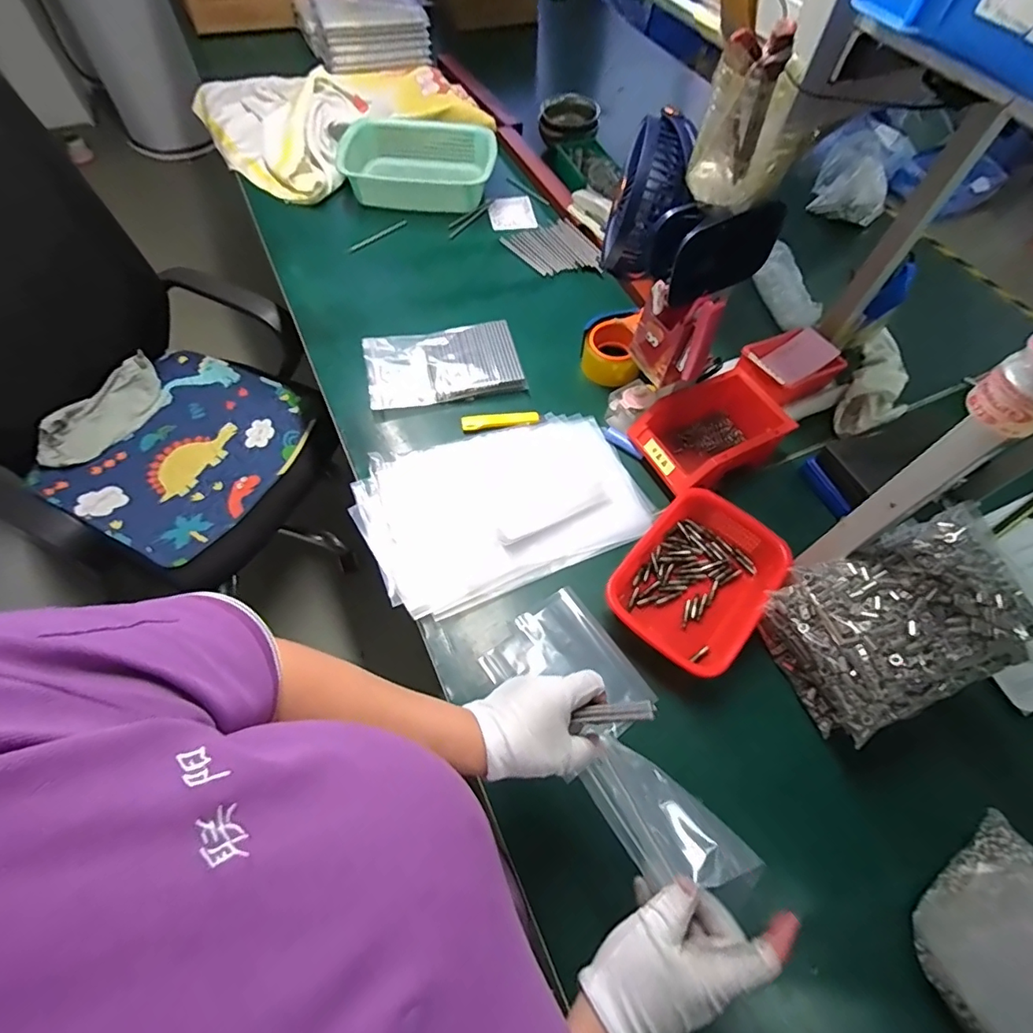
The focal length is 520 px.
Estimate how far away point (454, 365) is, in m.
0.804
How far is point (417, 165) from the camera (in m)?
1.013
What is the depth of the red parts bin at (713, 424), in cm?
72.2
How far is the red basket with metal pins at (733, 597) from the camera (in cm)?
63.1
